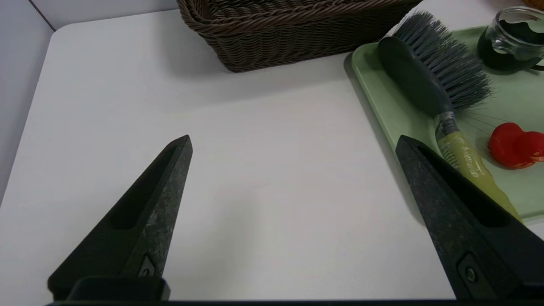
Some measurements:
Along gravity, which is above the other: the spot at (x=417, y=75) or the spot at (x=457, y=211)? spot at (x=457, y=211)
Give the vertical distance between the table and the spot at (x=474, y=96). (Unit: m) 0.032
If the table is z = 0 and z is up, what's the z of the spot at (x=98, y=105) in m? 0.000
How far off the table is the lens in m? 0.274
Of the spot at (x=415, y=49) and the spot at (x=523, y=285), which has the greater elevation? spot at (x=523, y=285)
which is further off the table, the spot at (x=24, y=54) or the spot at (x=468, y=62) spot at (x=468, y=62)
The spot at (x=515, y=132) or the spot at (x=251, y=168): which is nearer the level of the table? spot at (x=251, y=168)
